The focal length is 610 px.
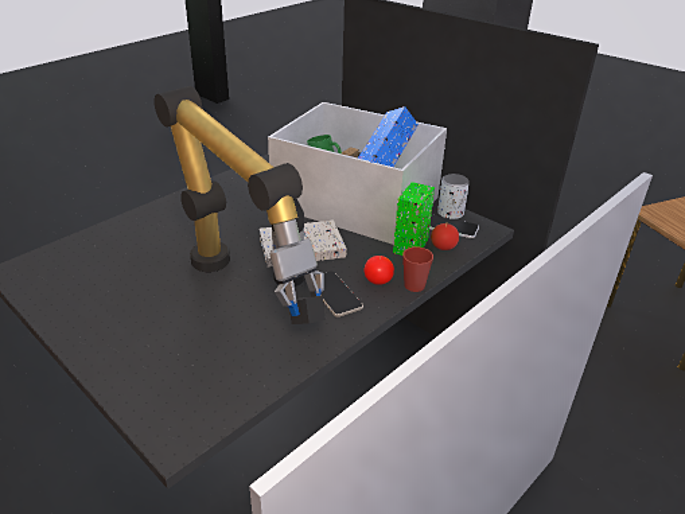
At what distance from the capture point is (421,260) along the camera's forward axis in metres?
1.483

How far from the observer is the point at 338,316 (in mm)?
1390

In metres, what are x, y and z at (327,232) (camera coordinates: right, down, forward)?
(-0.040, -0.067, 1.629)

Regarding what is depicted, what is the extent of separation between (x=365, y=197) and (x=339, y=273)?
223 mm

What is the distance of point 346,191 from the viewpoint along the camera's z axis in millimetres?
1624

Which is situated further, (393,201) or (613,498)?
(613,498)

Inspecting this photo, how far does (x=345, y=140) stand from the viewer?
6.235 feet

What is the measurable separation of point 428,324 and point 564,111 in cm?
102.7

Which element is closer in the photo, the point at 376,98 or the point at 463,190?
the point at 463,190

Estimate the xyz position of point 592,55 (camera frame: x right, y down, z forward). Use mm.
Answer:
(630, -509, 1585)

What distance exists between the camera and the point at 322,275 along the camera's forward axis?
1.283 m

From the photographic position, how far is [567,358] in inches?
61.30

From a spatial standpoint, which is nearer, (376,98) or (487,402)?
(487,402)

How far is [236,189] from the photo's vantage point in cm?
186.6

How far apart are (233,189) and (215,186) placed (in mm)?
433

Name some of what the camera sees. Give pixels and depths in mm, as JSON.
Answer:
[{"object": "box", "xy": [413, 217], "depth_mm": 1519}, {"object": "can", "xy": [452, 195], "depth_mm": 1702}, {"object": "block", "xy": [310, 311], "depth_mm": 1221}]

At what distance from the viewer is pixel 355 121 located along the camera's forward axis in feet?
6.061

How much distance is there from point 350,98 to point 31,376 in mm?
1551
